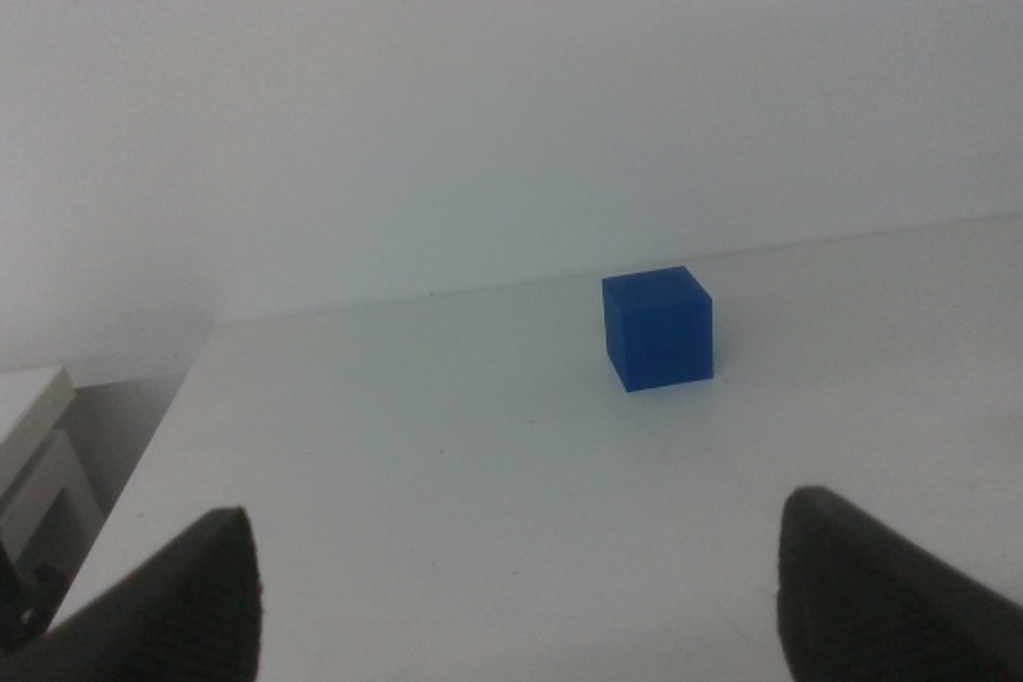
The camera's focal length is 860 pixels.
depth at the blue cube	47 cm.
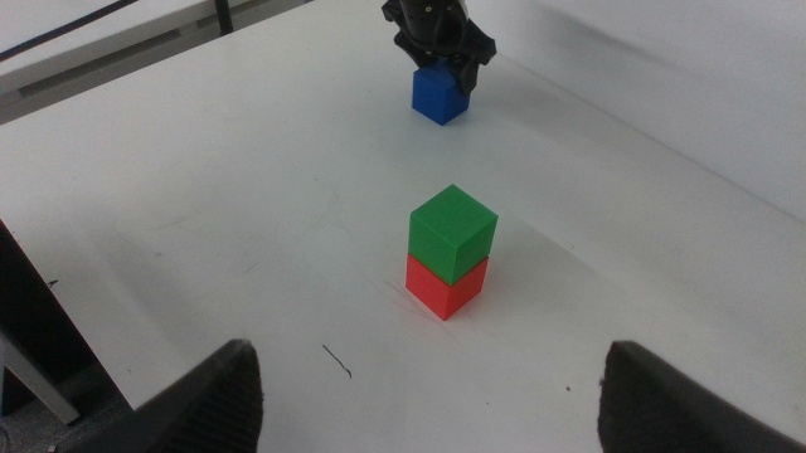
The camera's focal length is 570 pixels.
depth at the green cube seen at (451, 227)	44 cm.
